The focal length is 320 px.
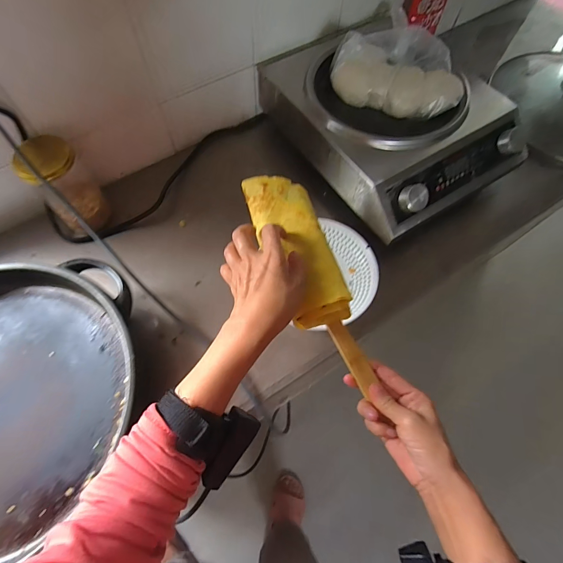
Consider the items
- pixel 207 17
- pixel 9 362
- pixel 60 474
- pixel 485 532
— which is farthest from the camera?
pixel 207 17

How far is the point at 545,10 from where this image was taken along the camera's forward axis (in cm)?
98.5

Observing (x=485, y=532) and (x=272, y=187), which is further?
(x=272, y=187)

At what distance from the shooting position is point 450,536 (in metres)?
0.310

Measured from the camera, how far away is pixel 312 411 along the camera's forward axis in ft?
4.082

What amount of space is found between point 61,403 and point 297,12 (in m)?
0.734

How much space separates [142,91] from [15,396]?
1.653 ft

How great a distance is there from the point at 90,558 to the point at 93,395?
23.7 cm

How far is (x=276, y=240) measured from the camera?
35.0cm

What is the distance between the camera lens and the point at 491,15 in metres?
0.901

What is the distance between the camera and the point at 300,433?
123.6 cm

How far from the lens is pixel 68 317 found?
444 millimetres

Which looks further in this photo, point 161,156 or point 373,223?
point 161,156

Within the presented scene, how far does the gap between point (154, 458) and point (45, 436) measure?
0.239m

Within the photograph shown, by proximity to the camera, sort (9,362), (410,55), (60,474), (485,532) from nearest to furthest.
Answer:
1. (485,532)
2. (60,474)
3. (9,362)
4. (410,55)

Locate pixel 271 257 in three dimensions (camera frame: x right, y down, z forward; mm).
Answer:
(-12, -24, 337)

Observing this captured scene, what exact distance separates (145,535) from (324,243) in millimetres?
324

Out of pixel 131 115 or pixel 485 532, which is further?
pixel 131 115

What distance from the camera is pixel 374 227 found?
0.547m

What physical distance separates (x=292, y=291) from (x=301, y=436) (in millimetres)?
1082

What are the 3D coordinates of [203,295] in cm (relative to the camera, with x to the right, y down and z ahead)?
(-13.3, 2.5, 54.0)

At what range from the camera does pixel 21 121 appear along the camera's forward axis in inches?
18.17

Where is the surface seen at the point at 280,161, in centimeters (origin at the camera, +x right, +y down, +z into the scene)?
(-0.3, -24.8, 66.9)
